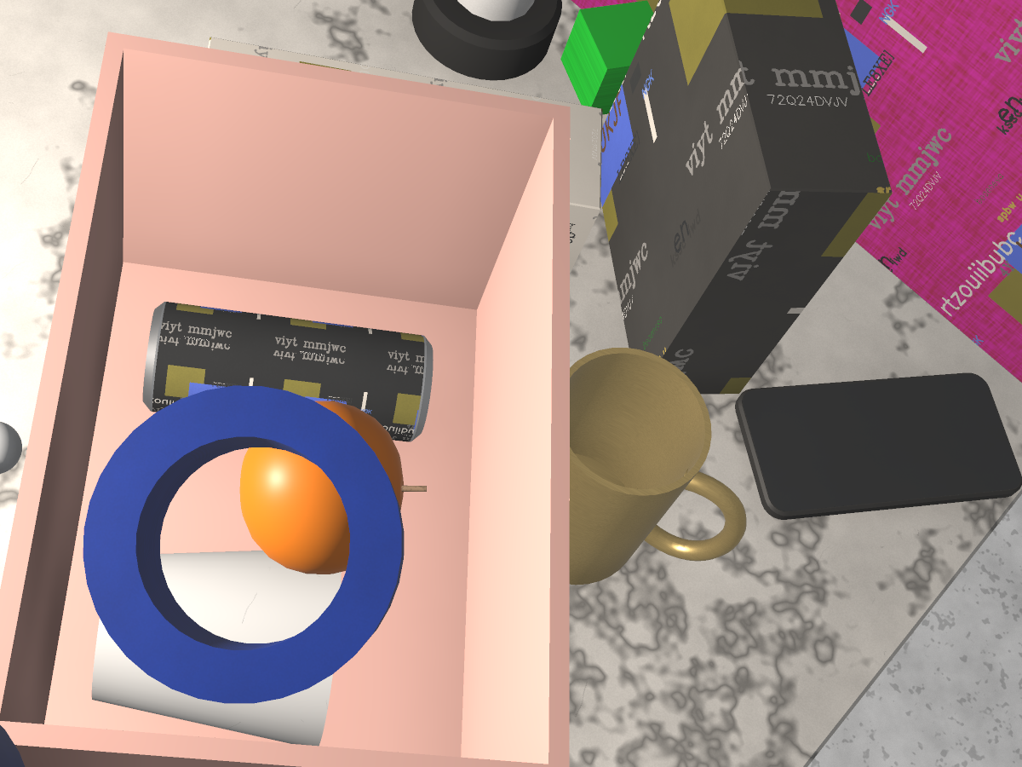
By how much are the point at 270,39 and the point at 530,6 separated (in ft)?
0.494

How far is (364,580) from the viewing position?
0.539 meters

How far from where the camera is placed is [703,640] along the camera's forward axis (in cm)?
75.0

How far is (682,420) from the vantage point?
0.701 m

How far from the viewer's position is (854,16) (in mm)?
1071

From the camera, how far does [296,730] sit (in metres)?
0.627

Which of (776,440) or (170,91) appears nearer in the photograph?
(170,91)

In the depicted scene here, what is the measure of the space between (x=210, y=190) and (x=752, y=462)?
1.026 feet

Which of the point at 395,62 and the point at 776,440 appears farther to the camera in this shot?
the point at 395,62

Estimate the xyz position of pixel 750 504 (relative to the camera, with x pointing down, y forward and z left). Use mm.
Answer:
(63, 792, -126)

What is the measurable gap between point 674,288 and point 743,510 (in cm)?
12.6

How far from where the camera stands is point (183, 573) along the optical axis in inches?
24.65

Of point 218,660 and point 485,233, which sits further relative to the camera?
point 485,233

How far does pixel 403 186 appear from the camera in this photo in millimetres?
711

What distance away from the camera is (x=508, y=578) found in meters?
0.635

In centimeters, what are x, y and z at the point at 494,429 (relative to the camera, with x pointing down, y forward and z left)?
(2.2, 71.2, 0.8)

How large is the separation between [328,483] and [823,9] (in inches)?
12.73

